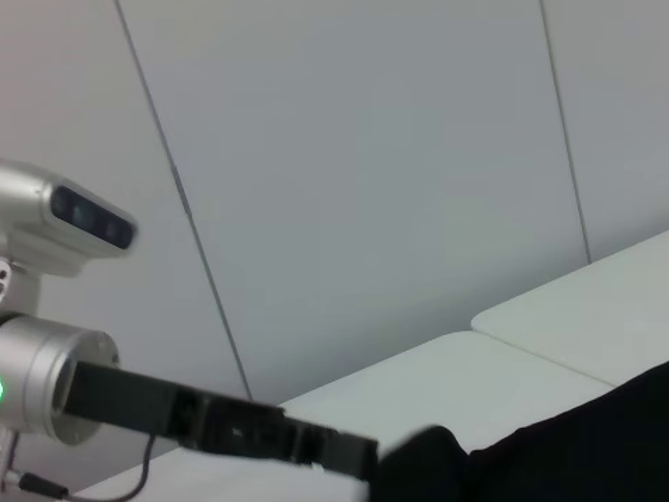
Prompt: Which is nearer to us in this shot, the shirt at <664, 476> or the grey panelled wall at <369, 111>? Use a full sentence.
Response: Of the two, the shirt at <664, 476> and the grey panelled wall at <369, 111>, the one nearest the camera is the shirt.

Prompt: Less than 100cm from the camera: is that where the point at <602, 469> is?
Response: Yep

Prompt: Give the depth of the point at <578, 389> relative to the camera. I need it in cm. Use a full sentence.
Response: The depth of the point at <578, 389> is 61.9cm.

